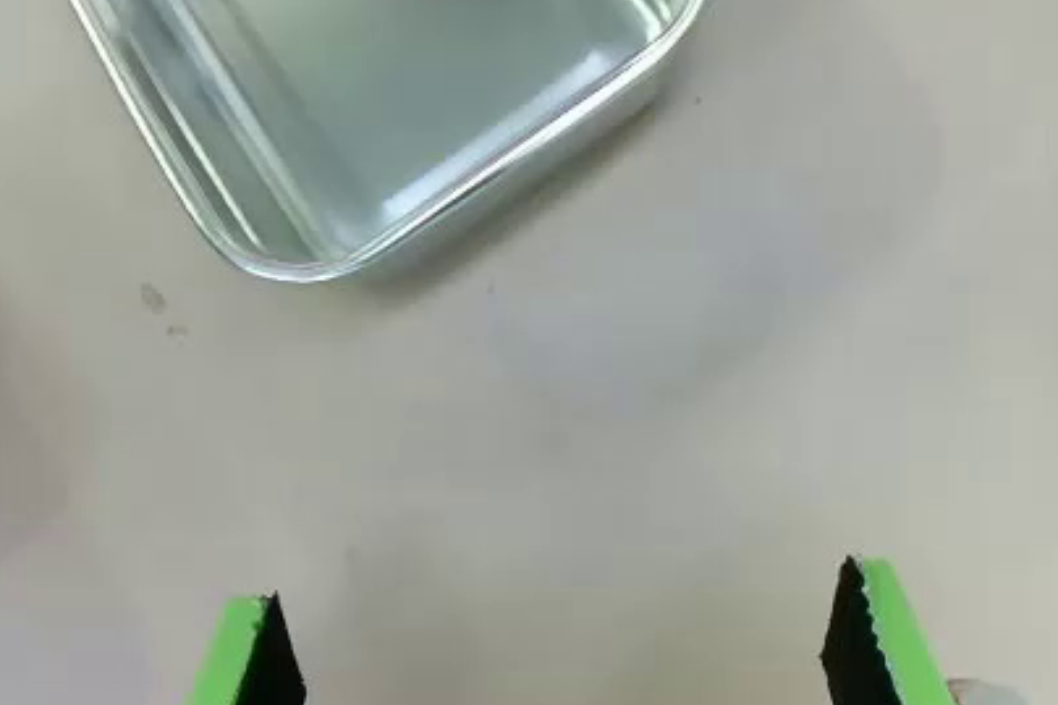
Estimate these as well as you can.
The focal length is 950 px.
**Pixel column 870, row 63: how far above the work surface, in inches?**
0.0 in

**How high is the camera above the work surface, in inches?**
9.3 in

